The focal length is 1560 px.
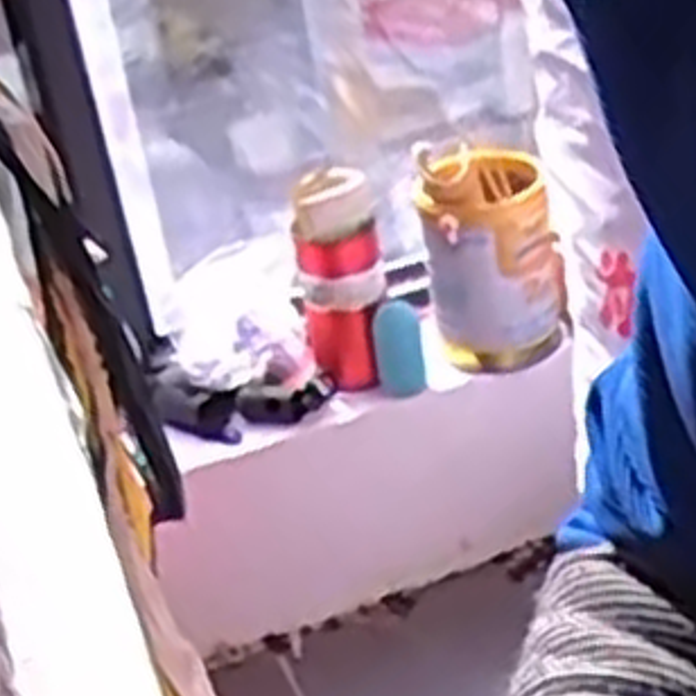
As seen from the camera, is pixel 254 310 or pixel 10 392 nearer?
pixel 10 392

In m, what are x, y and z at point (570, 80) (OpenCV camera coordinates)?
(0.161, -0.192, 1.131)

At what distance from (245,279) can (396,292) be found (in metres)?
0.15

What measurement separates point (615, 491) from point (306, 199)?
113.5 centimetres

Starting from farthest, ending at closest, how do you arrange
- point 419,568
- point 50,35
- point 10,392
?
point 419,568 > point 50,35 > point 10,392

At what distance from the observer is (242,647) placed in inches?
60.10

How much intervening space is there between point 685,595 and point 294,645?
1.24 metres

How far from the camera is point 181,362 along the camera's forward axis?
60.69 inches

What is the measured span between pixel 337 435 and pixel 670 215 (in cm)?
125.7

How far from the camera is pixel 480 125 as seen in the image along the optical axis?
1.98 meters

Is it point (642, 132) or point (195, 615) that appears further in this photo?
point (195, 615)

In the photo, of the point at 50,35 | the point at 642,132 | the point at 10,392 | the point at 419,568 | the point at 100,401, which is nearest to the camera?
the point at 642,132

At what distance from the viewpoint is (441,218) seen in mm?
1476

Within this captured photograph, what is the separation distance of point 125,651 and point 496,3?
5.243ft

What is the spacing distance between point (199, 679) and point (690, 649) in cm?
73.5

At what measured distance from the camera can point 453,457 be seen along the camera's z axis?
5.123ft

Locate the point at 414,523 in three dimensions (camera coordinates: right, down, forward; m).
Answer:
(0.068, 0.179, 1.579)

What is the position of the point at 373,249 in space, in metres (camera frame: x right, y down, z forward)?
(0.025, -0.093, 1.494)

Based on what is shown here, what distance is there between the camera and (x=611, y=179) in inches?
43.18

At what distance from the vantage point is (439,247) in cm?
151.1

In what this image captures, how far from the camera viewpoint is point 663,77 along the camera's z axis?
0.24 meters

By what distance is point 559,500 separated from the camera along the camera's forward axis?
162.0cm

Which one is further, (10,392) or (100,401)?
(100,401)
